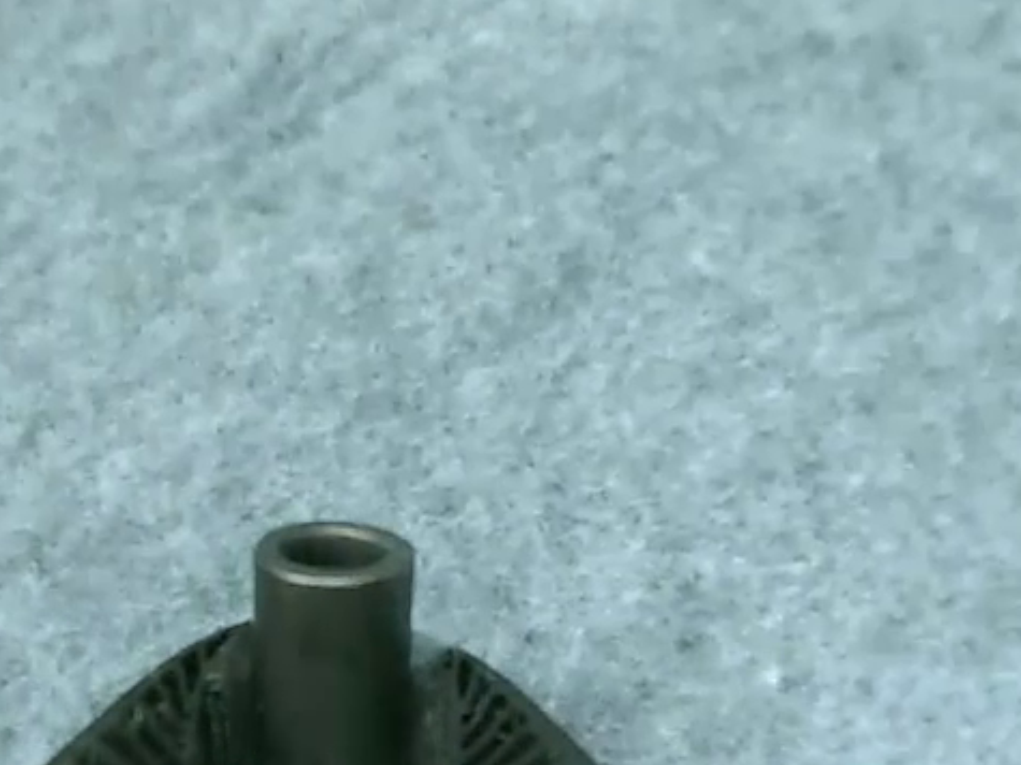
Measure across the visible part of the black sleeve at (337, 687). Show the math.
Real size ≈ 1.9 cm
Edges: (250, 685), (411, 689)
Size in pixels = √((411 - 250)² + (689 - 685)²) = 161 px
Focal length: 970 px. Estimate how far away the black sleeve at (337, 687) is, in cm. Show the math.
Depth = focal length · real size / size in pixels = 970 · 1.9 / 161 = 11.4 cm
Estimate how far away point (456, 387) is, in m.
0.141
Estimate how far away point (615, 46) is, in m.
0.136
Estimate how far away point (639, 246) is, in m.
0.137
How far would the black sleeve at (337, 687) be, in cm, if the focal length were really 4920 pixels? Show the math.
Depth = focal length · real size / size in pixels = 4920 · 1.9 / 161 = 58.1 cm
